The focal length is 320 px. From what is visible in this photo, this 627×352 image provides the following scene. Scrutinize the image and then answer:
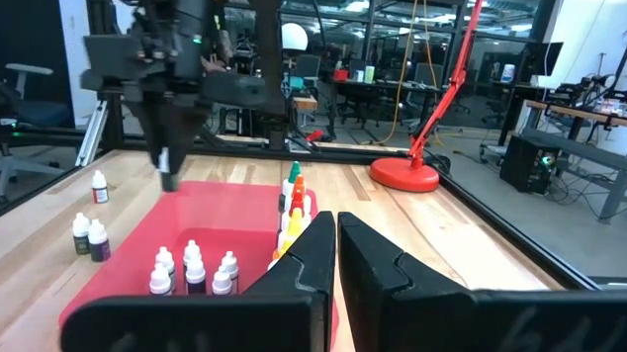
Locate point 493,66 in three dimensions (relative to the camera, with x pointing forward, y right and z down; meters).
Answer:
(3.950, 2.224, -1.346)

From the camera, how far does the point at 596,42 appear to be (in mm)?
3202

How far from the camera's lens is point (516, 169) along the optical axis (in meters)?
3.166

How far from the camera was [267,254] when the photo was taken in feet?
1.309

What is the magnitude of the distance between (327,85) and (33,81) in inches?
110.79

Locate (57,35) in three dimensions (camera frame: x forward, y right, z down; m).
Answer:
(2.931, -2.359, -1.300)

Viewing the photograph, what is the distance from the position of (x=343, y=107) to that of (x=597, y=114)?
241.1 cm

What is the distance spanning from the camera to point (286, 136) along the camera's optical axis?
77.7 centimetres

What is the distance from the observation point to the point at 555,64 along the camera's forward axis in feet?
10.629

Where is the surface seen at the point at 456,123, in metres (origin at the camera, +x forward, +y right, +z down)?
(4.254, 1.890, -0.699)

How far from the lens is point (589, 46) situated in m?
3.239

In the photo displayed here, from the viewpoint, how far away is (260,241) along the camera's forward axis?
1.394 feet

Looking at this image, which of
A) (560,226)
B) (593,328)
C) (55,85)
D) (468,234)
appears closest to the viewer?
(593,328)

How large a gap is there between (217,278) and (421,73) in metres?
3.977

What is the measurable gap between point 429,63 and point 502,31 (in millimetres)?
1044

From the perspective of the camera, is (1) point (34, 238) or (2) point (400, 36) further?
(2) point (400, 36)

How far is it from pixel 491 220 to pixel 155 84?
0.543 meters

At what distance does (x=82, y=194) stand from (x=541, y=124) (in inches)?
172.61

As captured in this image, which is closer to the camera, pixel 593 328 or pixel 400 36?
pixel 593 328

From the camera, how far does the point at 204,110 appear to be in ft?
1.030

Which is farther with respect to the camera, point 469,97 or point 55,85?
point 469,97

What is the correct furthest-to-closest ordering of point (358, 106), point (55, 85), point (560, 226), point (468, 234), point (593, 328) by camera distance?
point (358, 106) → point (55, 85) → point (560, 226) → point (468, 234) → point (593, 328)

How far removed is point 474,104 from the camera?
414.8cm
